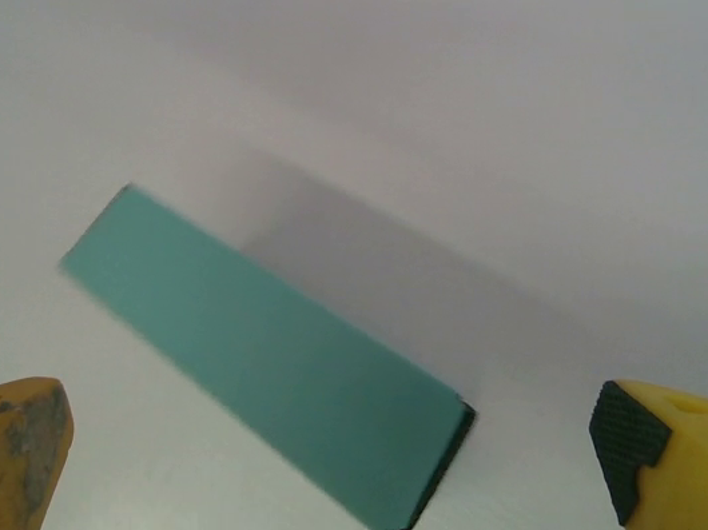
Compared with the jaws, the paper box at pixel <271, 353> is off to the left.
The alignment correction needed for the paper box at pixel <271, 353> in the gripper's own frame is 1.9 cm left and 4.0 cm down.
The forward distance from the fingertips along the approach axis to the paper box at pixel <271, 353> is 6.1 cm.
